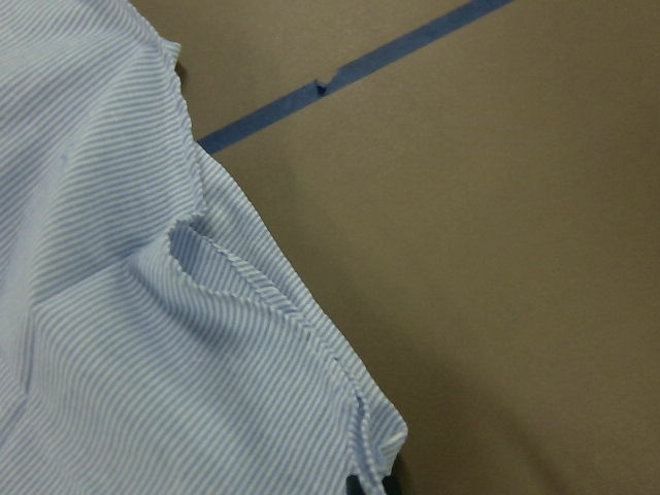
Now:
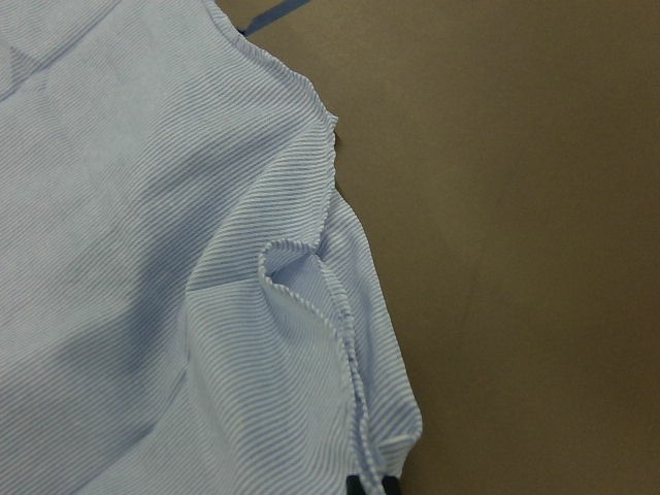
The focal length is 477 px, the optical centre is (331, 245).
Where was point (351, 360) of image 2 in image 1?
moved
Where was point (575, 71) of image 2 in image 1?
out of view
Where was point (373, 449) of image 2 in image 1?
moved
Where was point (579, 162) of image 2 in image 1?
out of view
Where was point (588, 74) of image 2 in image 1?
out of view
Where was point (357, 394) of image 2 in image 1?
moved
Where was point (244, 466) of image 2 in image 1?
out of view
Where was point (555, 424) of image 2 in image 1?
out of view
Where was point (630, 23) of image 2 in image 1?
out of view
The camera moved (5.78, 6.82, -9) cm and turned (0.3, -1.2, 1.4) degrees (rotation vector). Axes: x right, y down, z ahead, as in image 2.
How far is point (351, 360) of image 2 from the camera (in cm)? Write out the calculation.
Same point in image 1: it moved, so can't triangulate
Depth by eye ~ 19.7 cm
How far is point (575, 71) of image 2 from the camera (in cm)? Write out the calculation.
Same point in image 1: out of view, so can't triangulate
Depth by eye ~ 27.8 cm
